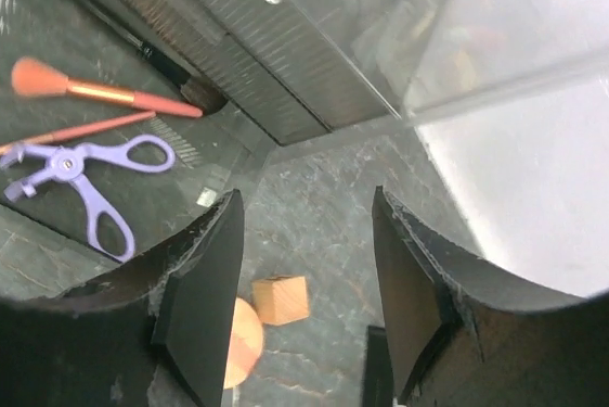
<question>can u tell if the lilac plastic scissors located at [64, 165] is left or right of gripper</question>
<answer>Horizontally, the lilac plastic scissors located at [64, 165] is offset from the gripper to the left.</answer>
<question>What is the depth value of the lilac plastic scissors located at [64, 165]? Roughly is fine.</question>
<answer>From the viewpoint of this photo, the lilac plastic scissors located at [64, 165] is 0.27m away.</answer>
